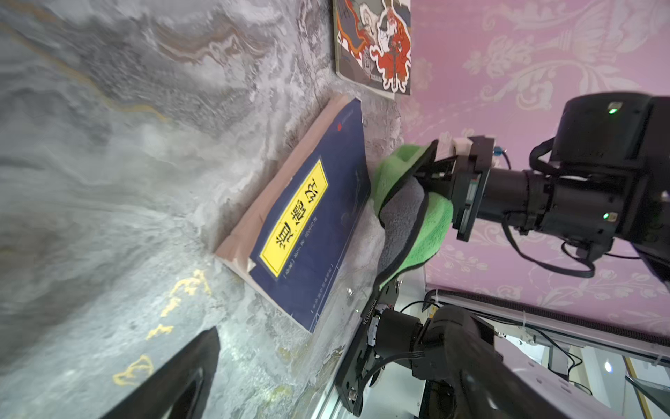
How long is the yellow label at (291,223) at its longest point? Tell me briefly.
The estimate for the length of the yellow label at (291,223) is 0.095 metres.
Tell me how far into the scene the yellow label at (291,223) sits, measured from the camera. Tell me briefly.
From where the picture was taken, the yellow label at (291,223) is about 0.192 metres away.
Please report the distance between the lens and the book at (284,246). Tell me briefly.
The distance between the lens and the book at (284,246) is 0.188 metres.
